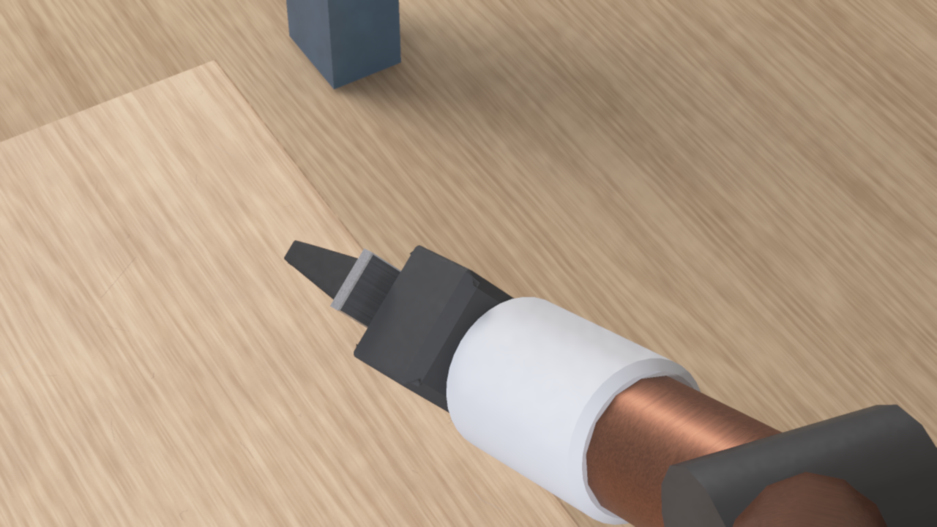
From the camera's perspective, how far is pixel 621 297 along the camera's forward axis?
197.4 cm

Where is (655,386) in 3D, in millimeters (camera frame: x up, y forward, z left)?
(-36, 530, -54)

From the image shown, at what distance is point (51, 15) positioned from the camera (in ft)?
7.506

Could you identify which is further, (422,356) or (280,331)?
(280,331)

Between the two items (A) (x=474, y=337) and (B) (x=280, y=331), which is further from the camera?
(B) (x=280, y=331)

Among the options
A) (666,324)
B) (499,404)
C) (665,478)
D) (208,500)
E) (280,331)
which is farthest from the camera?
(666,324)

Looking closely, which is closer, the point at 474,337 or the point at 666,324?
the point at 474,337

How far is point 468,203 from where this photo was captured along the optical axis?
2.069 m

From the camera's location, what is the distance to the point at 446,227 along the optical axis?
6.704 ft

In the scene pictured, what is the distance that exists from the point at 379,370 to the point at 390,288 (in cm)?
3.3

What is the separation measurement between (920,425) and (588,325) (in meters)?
0.122

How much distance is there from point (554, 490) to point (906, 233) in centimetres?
156.3

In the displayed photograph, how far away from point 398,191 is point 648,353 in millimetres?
1546

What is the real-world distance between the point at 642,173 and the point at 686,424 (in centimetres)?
160.4

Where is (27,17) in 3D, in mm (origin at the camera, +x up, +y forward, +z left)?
(308, 2285, 552)

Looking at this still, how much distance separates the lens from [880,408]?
491 millimetres

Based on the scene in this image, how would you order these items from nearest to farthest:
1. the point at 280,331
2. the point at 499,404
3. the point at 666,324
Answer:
the point at 499,404, the point at 280,331, the point at 666,324

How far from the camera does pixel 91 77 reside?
220.9 cm

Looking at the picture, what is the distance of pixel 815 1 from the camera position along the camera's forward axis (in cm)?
230.9

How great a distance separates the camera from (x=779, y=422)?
6.104 feet

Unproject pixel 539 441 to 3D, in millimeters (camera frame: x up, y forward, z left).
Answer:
(-53, 542, -21)

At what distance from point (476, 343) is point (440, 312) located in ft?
0.055

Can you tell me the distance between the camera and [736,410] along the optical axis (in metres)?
0.516
